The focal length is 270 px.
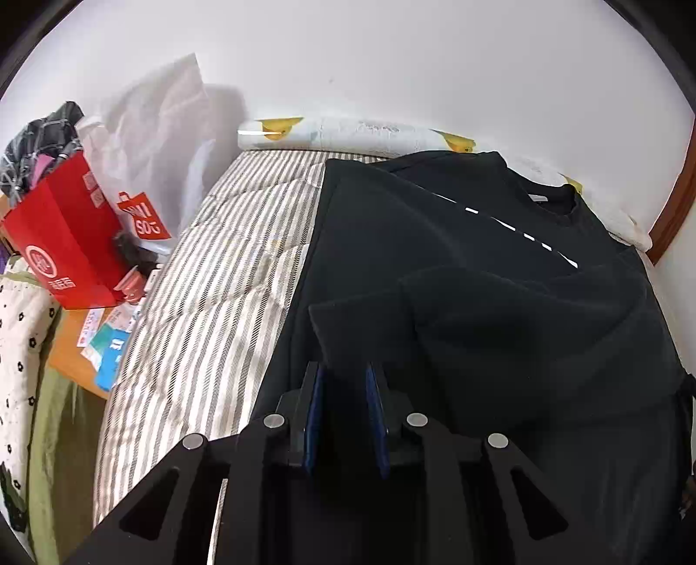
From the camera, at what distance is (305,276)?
170 millimetres

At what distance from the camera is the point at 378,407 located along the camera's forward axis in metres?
0.087

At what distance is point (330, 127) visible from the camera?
0.286 metres

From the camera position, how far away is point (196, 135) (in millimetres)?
264

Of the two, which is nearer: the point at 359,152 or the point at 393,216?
the point at 393,216

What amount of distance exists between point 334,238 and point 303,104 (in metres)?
0.254

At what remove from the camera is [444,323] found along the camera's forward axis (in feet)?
0.465

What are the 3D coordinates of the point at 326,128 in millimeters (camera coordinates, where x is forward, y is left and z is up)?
(286, 21, 213)

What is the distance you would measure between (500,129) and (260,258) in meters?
0.369

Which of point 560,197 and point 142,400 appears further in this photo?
point 560,197

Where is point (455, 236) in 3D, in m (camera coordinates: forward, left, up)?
(0.197, -0.090, 0.050)

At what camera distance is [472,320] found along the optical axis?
0.139 meters

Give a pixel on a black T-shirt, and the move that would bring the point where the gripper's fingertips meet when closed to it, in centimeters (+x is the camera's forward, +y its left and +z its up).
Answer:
(479, 261), offset (5.4, -10.4, 6.3)

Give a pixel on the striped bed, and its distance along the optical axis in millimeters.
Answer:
[208, 282], 179 millimeters

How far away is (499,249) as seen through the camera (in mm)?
196

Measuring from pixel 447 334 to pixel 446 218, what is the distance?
0.116 meters

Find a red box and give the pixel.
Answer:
(65, 243)

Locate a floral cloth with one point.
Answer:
(21, 348)

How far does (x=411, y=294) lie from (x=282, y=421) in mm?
99

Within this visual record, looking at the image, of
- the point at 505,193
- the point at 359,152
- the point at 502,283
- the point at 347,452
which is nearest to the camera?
the point at 347,452

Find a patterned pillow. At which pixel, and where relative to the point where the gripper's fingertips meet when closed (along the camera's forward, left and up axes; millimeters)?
(348, 131), offset (156, -7, 244)

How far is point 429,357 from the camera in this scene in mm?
136
